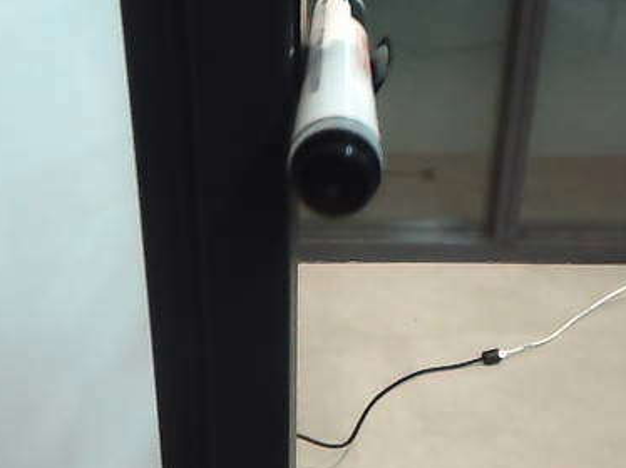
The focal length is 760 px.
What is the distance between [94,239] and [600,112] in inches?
62.91

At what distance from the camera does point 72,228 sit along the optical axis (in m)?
0.184

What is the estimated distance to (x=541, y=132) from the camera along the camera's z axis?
1.639 m

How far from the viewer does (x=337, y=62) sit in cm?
15.0

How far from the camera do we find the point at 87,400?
208mm

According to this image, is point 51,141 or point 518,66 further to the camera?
point 518,66

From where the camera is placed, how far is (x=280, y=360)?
186 millimetres

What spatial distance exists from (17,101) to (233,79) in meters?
0.052

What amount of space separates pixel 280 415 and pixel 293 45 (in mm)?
94

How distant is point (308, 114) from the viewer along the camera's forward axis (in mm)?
130

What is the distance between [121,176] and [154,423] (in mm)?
74

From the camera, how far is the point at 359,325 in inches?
63.40

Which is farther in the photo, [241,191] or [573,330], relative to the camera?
[573,330]

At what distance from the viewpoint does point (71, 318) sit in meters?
0.196

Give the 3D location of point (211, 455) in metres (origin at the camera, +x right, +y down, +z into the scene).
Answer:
(-0.027, 0.059, 0.201)

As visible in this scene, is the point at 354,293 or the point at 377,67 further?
the point at 354,293

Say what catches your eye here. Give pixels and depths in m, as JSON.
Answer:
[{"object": "marker pen", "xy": [330, 104], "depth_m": 0.130}]

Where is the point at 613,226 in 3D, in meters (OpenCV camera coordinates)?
(0.687, -0.017, 1.740)
